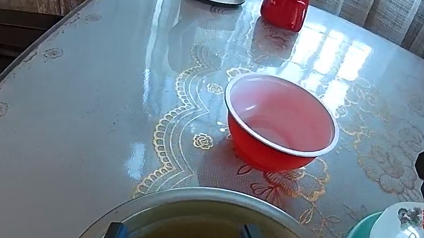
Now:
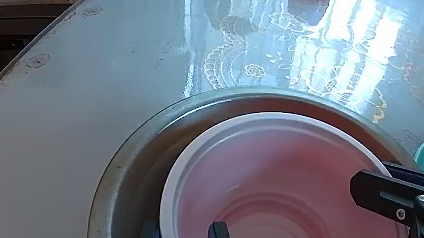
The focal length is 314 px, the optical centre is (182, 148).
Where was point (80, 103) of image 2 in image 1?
[35, 167]
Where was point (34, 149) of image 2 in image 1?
out of view
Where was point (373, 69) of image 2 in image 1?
hidden
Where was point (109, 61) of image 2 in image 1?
[64, 120]
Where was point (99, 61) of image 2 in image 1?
[54, 119]
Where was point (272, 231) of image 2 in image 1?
out of view
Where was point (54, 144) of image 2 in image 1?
[10, 211]
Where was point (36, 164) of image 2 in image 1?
out of view
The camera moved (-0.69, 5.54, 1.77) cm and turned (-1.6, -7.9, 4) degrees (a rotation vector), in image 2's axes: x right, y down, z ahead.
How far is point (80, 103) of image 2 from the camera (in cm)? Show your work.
Match in image 1: (35, 167)
Lens distortion: too large to triangulate
Depth by eye ≈ 25.1 cm
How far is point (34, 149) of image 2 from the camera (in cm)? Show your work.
Match in image 1: out of view, so can't triangulate
Depth by eye ≈ 21.6 cm
